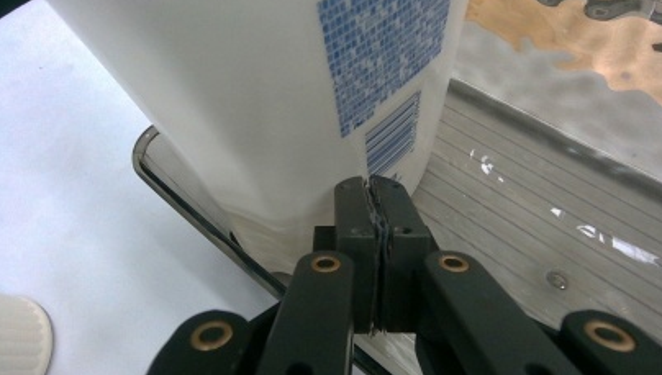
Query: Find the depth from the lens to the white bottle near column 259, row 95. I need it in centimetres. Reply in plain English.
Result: The distance from the camera to the white bottle near column 259, row 95 is 6.4cm.
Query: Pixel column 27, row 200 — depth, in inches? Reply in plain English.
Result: In this image, the depth of pixel column 27, row 200 is roughly 7.5in.
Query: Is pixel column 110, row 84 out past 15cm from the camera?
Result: Yes
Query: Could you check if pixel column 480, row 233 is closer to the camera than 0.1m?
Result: No
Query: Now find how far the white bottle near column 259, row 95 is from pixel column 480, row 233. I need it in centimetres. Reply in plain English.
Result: Taking depth into account, pixel column 480, row 233 and the white bottle near column 259, row 95 are 13.2cm apart.
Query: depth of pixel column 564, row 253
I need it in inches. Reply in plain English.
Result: The camera sees pixel column 564, row 253 at a depth of 6.1in.
